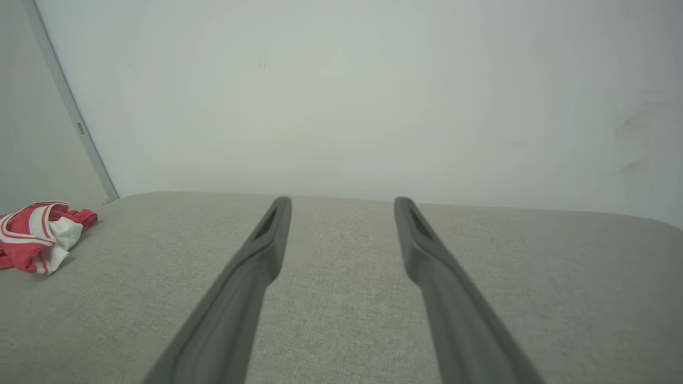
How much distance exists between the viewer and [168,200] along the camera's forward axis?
556 millimetres

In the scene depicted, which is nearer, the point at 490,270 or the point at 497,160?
the point at 490,270

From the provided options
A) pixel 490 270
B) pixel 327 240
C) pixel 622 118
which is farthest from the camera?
pixel 622 118

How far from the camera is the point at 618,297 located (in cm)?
23.2

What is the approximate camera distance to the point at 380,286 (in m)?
0.268

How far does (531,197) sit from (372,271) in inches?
17.99

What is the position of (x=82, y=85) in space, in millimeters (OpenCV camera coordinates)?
(-788, -320, 765)

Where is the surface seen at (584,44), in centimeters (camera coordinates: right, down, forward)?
(42.2, -24.8, 42.0)

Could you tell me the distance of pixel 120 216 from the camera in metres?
0.495

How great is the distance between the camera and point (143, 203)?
1.816ft

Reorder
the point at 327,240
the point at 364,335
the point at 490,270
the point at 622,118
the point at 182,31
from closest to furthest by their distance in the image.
the point at 364,335
the point at 490,270
the point at 327,240
the point at 622,118
the point at 182,31

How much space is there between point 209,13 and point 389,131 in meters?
0.486

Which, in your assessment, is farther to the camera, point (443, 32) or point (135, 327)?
point (443, 32)

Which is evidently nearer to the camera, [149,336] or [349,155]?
[149,336]

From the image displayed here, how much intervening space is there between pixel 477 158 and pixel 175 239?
57.7 centimetres

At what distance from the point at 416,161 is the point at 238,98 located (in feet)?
1.493

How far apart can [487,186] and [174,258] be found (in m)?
0.592

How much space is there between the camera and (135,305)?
10.86 inches

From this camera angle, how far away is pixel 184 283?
29.8cm

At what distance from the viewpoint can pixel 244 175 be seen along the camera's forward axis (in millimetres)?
727

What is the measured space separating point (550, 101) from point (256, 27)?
611 mm

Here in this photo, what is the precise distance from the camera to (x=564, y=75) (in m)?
0.446

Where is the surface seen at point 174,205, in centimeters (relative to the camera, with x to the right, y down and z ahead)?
(-32.8, 3.4, 51.8)
